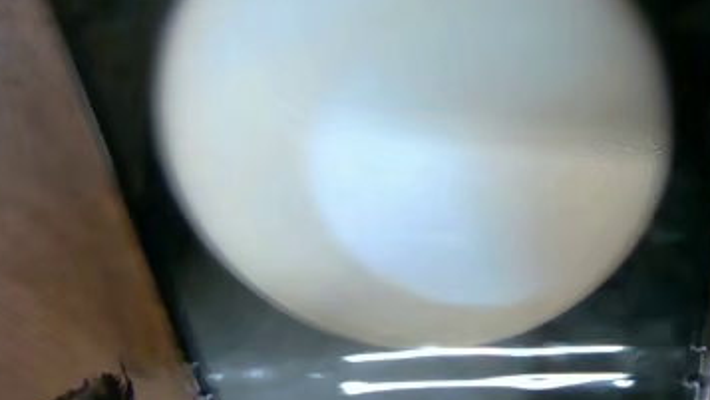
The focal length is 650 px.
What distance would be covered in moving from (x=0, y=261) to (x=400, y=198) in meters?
0.07

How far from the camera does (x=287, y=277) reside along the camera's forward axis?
10.0 cm

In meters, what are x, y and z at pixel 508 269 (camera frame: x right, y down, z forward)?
(0.022, 0.010, 0.092)

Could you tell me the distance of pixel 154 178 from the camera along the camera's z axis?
9.7 cm

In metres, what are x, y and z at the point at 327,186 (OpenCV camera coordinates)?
(-0.003, -0.002, 0.091)

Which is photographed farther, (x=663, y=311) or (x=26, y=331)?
(x=26, y=331)

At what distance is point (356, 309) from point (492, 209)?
2.7 cm

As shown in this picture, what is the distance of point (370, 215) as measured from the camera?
0.301 feet

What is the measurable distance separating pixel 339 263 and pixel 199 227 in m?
0.02

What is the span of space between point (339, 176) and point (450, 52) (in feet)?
0.07

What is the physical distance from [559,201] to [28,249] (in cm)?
8.3

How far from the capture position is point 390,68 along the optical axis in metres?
0.08

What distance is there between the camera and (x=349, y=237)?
94mm

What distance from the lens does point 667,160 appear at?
8.1cm

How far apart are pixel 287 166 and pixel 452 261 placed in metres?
0.03

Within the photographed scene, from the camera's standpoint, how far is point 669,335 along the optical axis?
0.303ft

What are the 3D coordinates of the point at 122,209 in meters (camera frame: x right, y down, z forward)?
(-0.034, 0.001, 0.101)

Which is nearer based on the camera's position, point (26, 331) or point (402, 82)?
point (402, 82)

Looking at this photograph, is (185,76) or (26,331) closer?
(185,76)

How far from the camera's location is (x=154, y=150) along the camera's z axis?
9.5 cm

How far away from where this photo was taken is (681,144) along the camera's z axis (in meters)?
0.08
